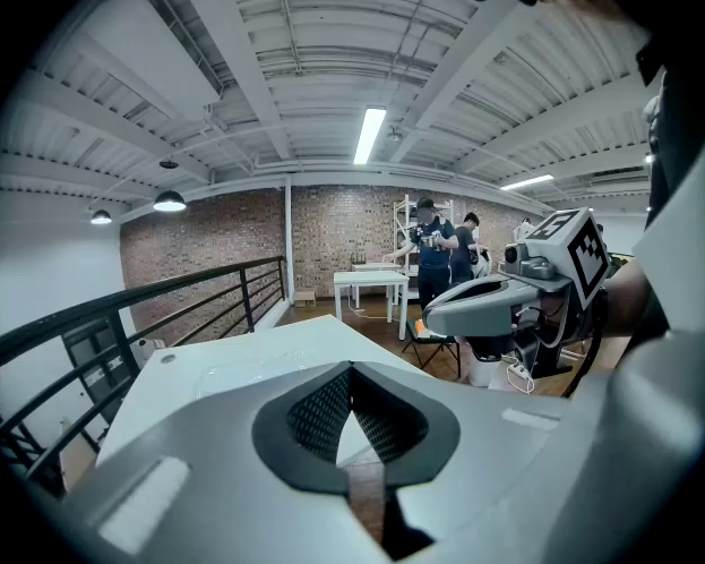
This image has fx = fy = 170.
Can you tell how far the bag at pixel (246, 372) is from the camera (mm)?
416
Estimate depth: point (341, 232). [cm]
327.5
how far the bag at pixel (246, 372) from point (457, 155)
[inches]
164.3
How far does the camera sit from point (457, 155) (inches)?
100.9
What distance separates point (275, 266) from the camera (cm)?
324.0
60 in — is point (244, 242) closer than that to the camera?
No.
